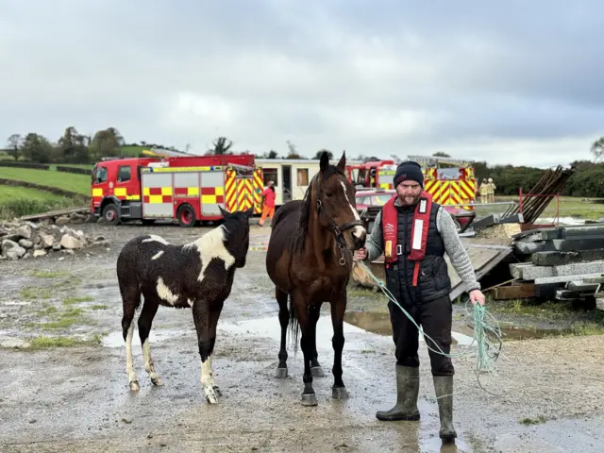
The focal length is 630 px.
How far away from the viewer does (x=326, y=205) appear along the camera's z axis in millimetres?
4879

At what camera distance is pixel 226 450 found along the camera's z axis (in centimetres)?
417

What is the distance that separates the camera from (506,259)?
9.66 meters

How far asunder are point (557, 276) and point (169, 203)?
19.5 metres

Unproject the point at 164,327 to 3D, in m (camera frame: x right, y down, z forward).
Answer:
(-1.84, 1.35, 8.40)

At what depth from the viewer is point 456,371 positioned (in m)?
5.96

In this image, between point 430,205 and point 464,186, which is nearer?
point 430,205

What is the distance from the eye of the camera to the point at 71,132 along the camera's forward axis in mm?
68750

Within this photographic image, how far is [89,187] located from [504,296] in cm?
3782

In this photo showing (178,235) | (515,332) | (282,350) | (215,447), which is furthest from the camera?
(178,235)

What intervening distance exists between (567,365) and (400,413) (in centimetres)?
219

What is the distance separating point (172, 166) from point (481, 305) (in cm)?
2286

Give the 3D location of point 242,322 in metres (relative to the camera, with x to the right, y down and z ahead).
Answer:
(-0.84, 1.34, 8.73)

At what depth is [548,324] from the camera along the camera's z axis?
26.9ft

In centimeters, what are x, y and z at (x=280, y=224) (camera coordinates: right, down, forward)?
(-22, -2, 654)

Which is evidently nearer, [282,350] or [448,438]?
[448,438]

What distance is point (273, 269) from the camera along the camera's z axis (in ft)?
20.3

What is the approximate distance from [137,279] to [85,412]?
1287 mm

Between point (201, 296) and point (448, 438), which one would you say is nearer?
point (448, 438)

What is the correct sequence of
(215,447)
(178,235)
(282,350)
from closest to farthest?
(215,447)
(282,350)
(178,235)

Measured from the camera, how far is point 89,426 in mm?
4691

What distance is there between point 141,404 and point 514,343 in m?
4.05

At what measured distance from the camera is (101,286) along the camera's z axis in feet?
38.8
